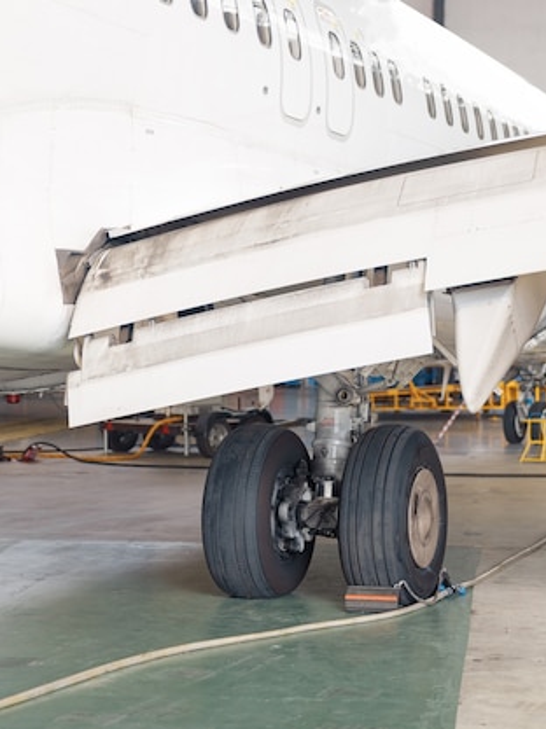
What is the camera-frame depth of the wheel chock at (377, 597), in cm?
646.9
